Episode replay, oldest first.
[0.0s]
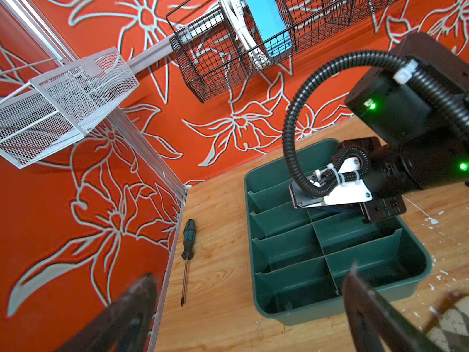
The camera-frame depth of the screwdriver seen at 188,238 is 53.5 cm.
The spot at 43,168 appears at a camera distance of 39.3 cm.
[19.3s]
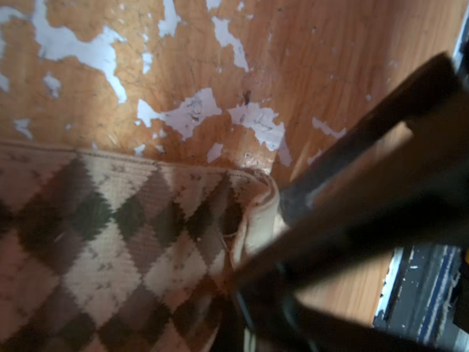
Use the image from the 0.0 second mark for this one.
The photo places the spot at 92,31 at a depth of 47.9 cm.
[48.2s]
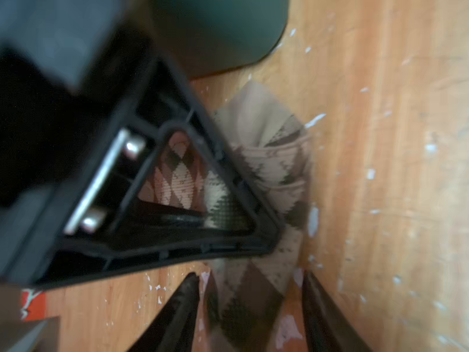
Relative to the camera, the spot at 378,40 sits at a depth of 8.2 cm.
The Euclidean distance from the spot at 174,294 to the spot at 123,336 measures 23.4 cm.
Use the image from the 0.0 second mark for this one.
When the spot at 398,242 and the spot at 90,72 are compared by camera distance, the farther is the spot at 90,72.
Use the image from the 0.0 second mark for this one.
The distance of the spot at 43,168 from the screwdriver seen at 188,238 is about 32.2 cm.
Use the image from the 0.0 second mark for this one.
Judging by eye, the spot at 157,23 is 46.9 cm from the camera.
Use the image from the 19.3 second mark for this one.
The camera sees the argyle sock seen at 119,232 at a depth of 7.9 cm.
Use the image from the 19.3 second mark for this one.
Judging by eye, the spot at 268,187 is 9.3 cm from the camera.
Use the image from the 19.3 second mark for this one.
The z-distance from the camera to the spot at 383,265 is 13.1 cm.
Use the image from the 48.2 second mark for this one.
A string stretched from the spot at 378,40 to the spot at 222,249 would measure 10.8 cm.
